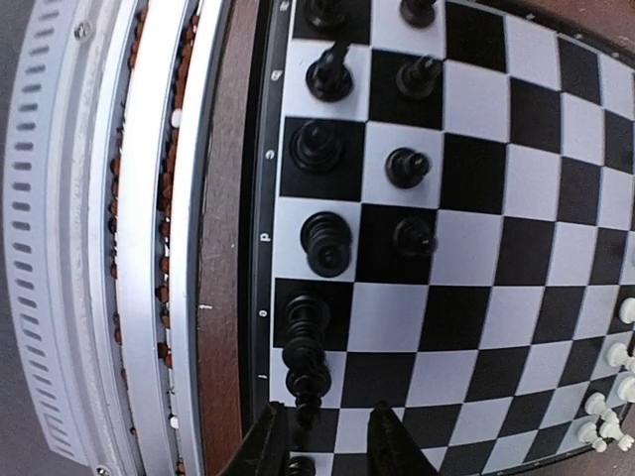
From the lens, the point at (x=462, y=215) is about 0.13 metres away.
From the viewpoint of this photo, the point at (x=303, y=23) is 0.12 metres away.
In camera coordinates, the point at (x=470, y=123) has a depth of 0.12 metres.
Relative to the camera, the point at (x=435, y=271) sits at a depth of 0.13 metres.
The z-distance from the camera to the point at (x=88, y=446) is 0.16 metres.
